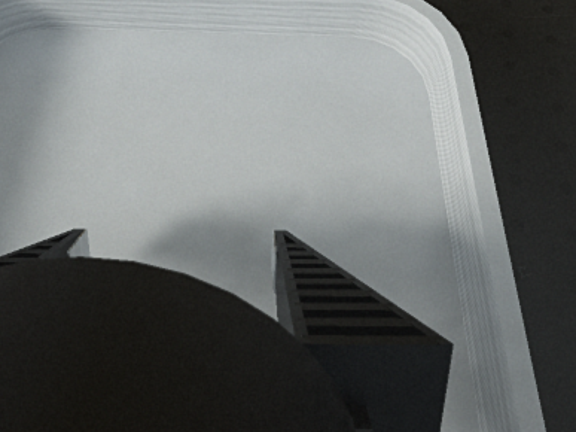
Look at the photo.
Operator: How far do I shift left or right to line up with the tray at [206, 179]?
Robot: right: 0.2 inches
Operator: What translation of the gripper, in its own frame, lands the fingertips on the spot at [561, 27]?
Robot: right: 6.6 inches, then up: 2.7 inches, then forward: 3.4 inches
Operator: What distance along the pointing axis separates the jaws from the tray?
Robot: 1.2 inches
